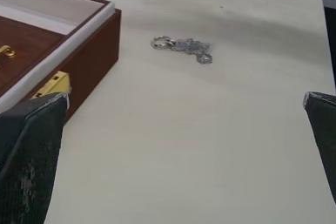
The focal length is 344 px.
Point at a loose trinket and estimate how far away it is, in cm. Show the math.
Pixel: (180, 46)
Opposite edges: (153, 39), (212, 55)
Size in the image = √((212 - 153)² + (55 - 39)²) = 61 px
Physical size ≈ 6.0 cm
Depth = focal length × physical size / size in the image = 344 × 6.0 / 61 = 33.8 cm
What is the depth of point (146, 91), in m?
0.278
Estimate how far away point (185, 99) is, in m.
0.274
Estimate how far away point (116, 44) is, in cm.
29.7
